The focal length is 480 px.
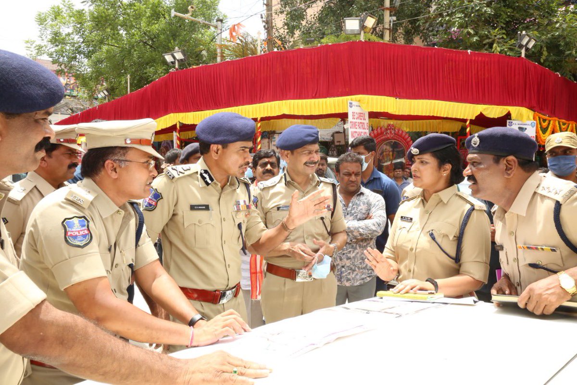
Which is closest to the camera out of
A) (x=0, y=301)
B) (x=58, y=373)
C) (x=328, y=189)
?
(x=0, y=301)

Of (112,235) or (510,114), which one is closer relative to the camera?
(112,235)

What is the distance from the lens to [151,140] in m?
2.16

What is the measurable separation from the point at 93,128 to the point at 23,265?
61cm

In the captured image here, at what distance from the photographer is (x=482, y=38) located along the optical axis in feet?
45.0

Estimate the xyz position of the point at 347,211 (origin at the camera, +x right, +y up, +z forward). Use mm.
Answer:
(504, -165, 4062)

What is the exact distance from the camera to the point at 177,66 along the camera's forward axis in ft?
44.4

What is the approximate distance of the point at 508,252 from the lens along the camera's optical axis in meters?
2.30

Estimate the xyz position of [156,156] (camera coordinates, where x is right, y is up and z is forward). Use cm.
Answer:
(-61, 17, 223)

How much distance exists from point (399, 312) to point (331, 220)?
5.24 ft

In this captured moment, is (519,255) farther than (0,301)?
Yes

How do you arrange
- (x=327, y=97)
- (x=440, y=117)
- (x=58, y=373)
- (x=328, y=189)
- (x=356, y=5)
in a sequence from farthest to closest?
(x=356, y=5) > (x=440, y=117) > (x=327, y=97) > (x=328, y=189) > (x=58, y=373)

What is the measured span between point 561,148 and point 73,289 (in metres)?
4.28

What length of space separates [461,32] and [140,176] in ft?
45.2

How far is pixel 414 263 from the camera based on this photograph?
8.61 feet

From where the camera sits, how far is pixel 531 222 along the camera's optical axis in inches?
84.7

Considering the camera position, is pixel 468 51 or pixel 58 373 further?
pixel 468 51

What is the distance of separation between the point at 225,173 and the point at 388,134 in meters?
9.48

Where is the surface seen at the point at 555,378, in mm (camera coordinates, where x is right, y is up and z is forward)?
(738, -515, 1321)

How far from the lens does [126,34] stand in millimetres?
26094

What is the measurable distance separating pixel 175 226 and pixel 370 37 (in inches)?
564

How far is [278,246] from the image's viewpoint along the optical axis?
3072 millimetres

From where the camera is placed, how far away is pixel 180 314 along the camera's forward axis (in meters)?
1.96
